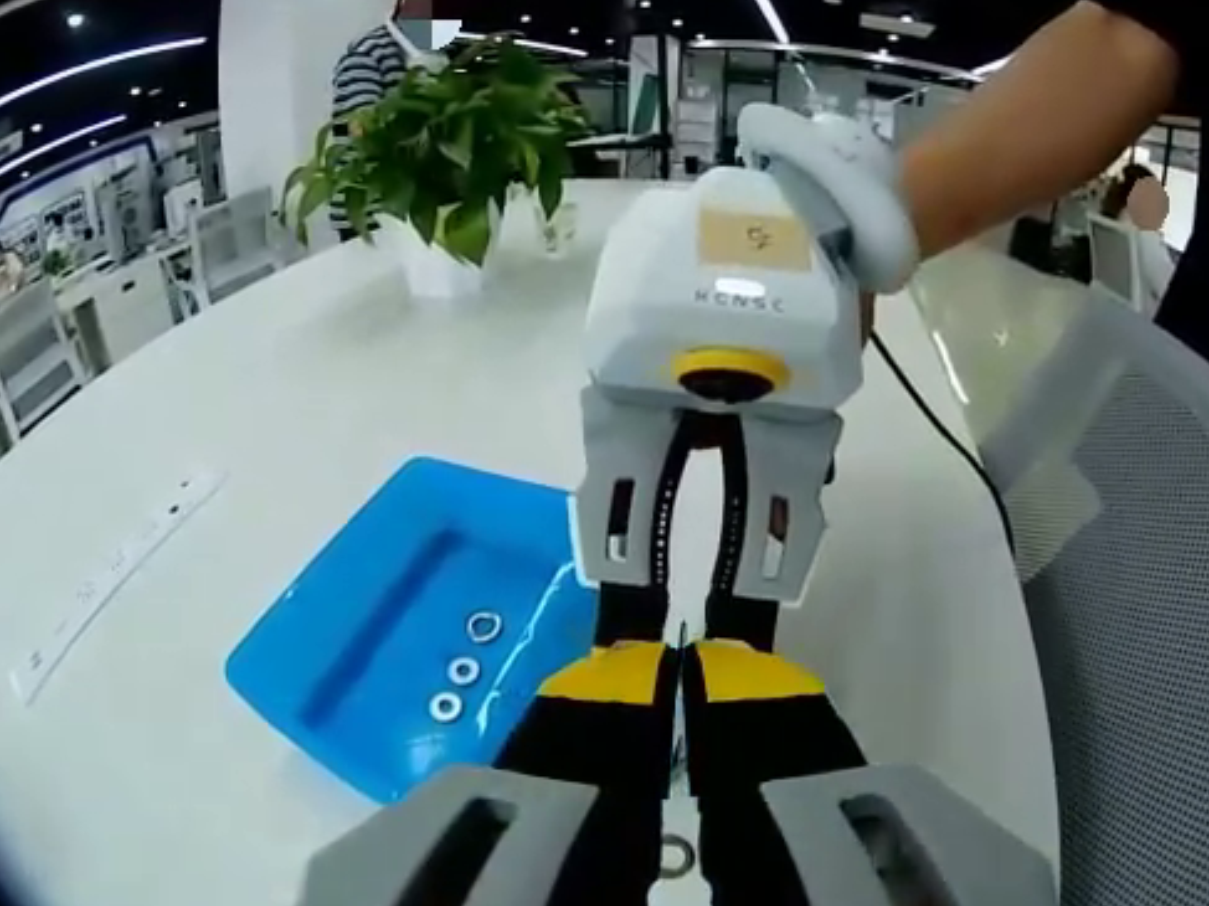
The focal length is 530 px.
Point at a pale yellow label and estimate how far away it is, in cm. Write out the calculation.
Pixel: (755, 242)
Edges: (697, 236), (809, 244)
Size in the image = sqrt((809 - 697)**2 + (244 - 236)**2) = 112 px
True size ~ 2.5 cm
Depth = focal length * true size / size in the image = 530 * 2.5 / 112 = 11.8 cm
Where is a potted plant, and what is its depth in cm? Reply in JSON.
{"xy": [430, 157], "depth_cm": 48.7}
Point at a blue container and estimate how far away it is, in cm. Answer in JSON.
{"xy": [343, 663], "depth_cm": 19.8}
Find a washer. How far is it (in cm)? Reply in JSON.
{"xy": [448, 703], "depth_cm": 19.3}
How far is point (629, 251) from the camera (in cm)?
11.6
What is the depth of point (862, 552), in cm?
28.8
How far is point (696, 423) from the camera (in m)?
0.173
